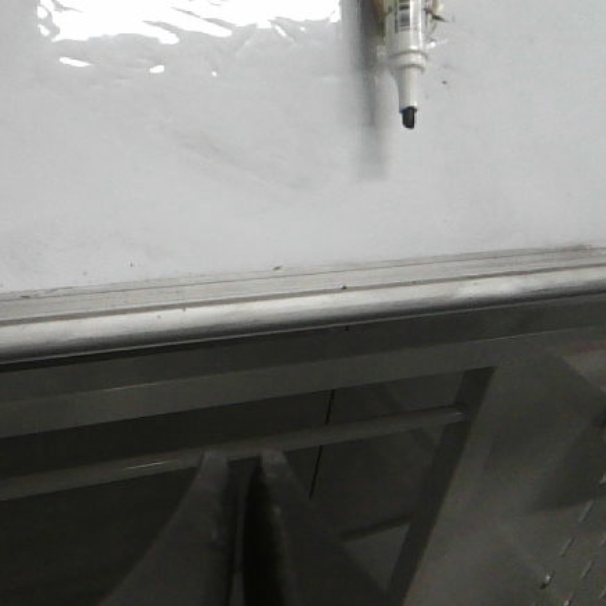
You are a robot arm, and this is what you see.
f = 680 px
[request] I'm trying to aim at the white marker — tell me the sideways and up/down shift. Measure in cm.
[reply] 6.4 centimeters right, 6.7 centimeters up
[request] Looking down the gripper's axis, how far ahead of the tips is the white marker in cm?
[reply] roughly 17.5 centimeters
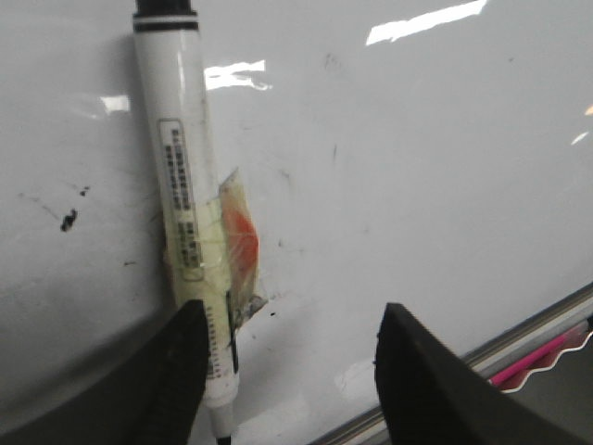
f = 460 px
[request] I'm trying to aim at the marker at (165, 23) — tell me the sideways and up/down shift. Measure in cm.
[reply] 2.7 centimeters left, 7.3 centimeters up
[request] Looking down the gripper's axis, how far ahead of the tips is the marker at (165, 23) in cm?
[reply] roughly 0.6 centimeters
